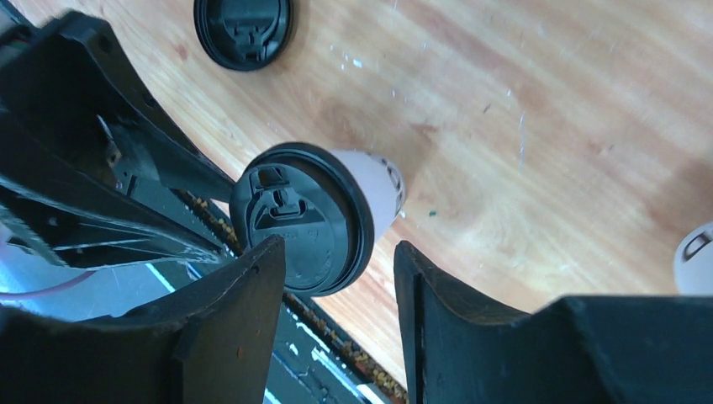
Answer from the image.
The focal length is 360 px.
<question>Quick one: depth of point 324,34?
1: 0.64 meters
2: 0.20 meters
3: 0.43 meters
4: 0.29 meters</question>
<answer>4</answer>
<question>Find the depth of point 93,122.
1: 0.19 meters
2: 0.07 meters
3: 0.11 meters
4: 0.32 meters</question>
<answer>1</answer>
<question>farther from camera: point 356,202 or point 530,19?
1: point 356,202
2: point 530,19</question>
<answer>2</answer>
<question>Distance from point 281,134 to point 93,122?
1: 0.16 meters
2: 0.10 meters</question>
<answer>1</answer>
